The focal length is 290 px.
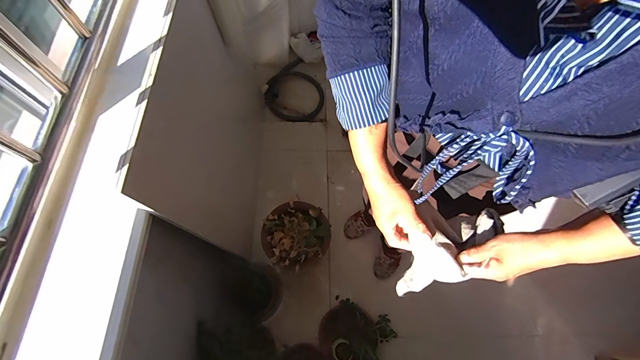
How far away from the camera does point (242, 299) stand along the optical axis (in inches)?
41.60

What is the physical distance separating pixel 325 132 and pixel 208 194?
60.9cm

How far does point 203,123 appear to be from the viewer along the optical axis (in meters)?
1.20

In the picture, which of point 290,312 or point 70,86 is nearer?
point 70,86

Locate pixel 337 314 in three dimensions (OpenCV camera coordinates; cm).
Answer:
(6.3, 49.2, 106.7)

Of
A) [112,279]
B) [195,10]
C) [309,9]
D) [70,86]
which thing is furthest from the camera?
[309,9]

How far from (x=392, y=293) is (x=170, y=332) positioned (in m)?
0.77

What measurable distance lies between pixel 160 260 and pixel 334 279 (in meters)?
0.61

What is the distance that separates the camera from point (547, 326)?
109.5 centimetres

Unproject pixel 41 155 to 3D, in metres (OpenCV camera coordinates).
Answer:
(-0.429, -0.038, 0.450)

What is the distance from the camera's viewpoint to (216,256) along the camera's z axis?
1074 mm

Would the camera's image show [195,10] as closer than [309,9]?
Yes

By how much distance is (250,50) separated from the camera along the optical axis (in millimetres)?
1311

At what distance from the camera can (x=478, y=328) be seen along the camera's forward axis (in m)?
1.12

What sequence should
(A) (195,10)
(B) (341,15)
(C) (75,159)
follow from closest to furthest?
(B) (341,15)
(C) (75,159)
(A) (195,10)

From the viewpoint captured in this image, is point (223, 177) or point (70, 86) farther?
point (223, 177)

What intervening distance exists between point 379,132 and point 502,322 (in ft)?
3.71

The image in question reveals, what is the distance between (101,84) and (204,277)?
0.68 meters

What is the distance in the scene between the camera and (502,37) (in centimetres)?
20.2

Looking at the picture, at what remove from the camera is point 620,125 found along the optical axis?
0.19m

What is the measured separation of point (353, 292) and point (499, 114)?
99.2 cm

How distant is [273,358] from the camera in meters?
0.92

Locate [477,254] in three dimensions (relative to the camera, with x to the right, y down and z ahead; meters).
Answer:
(0.225, 0.106, 0.416)
